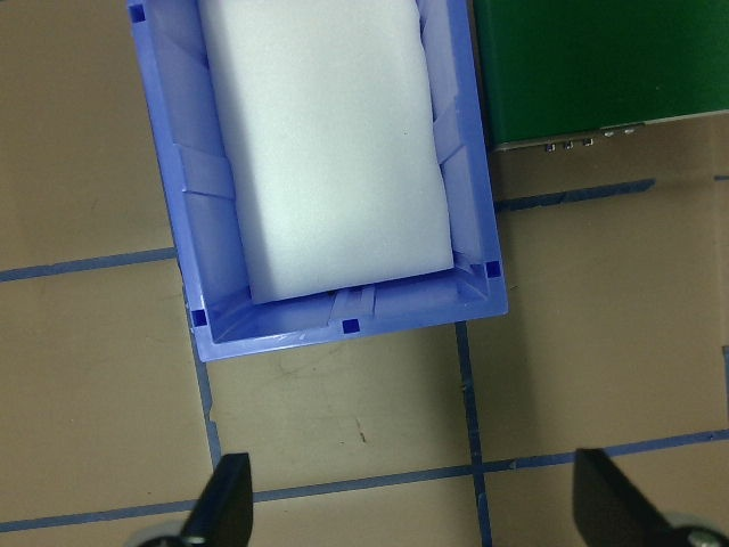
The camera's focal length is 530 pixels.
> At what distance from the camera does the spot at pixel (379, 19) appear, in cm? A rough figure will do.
43 centimetres
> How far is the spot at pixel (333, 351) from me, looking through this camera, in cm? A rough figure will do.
51 centimetres
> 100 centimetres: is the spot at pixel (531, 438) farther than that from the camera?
no
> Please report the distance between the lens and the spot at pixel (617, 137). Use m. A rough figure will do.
0.47 metres
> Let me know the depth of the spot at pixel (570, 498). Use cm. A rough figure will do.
52 centimetres
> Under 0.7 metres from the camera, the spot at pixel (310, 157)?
yes
